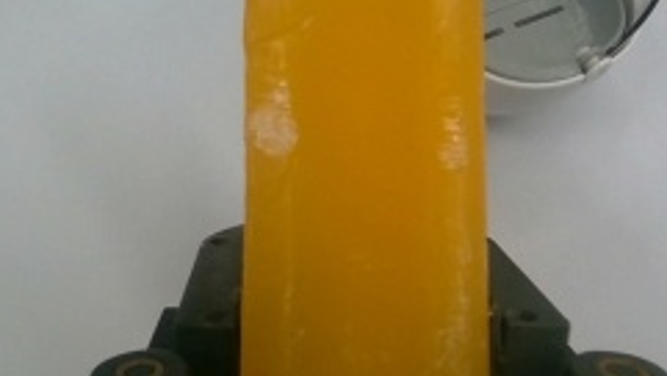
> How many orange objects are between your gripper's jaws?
One
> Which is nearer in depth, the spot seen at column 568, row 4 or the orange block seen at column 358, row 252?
the orange block
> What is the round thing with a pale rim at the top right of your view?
It looks like a round container with a grey inside and dark slots or lines, but I can't tell exactly what it is.
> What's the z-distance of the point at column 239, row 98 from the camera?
24.3cm
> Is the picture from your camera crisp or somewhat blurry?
Somewhat blurry
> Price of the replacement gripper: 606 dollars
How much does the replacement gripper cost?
606 dollars
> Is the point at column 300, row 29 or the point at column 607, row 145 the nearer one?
the point at column 300, row 29
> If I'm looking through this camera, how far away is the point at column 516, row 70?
19.6cm
